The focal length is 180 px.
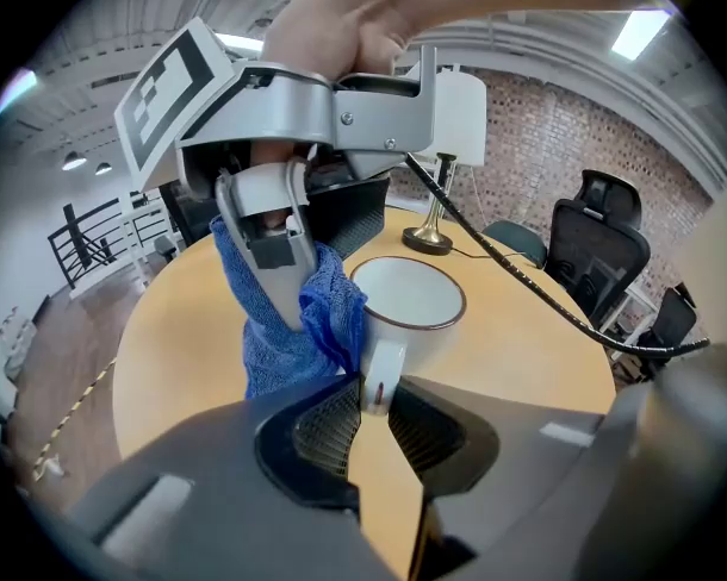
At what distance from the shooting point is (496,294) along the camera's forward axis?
27.9cm

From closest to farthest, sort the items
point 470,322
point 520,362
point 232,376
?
1. point 232,376
2. point 520,362
3. point 470,322

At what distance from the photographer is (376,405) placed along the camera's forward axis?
2.89 inches

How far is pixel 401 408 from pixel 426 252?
1.202 ft

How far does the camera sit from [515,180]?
1.356 meters

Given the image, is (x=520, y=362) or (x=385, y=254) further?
(x=385, y=254)

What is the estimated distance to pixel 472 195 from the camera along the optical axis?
171.5 centimetres

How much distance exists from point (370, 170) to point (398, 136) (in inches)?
1.13

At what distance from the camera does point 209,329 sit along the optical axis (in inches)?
7.10

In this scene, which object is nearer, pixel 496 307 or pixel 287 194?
pixel 287 194

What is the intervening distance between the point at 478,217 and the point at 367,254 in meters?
2.091

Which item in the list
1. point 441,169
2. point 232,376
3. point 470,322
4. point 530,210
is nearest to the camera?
point 232,376

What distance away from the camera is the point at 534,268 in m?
0.410

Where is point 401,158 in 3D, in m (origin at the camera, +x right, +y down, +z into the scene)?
(0.023, -0.083, 0.097)

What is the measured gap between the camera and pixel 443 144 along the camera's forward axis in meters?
0.247

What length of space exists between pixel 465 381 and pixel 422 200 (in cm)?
226.0

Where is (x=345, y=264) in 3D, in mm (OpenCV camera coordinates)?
(-33, -46, 320)

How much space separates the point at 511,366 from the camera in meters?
0.164

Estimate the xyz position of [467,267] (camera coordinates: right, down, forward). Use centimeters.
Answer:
(22.6, -5.1, 35.4)

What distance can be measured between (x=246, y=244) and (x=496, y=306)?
32.8 cm

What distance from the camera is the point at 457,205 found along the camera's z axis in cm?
186.9

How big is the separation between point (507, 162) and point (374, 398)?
7.867ft
